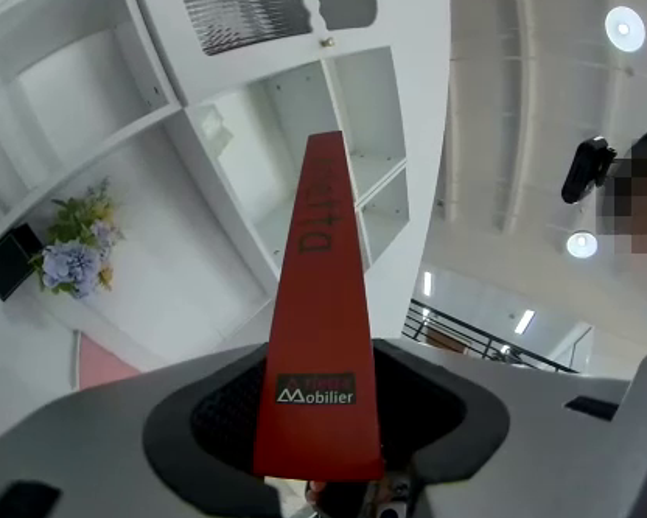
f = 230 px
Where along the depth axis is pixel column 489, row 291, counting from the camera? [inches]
The camera is 206.4in from pixel column 489, row 291.
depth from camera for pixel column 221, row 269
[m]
About 0.696m.
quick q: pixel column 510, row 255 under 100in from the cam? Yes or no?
no
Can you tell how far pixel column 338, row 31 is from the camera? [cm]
37.4cm.
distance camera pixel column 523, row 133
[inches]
That's 120.2in.
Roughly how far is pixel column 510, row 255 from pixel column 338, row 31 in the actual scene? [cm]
They're about 587.9cm apart.
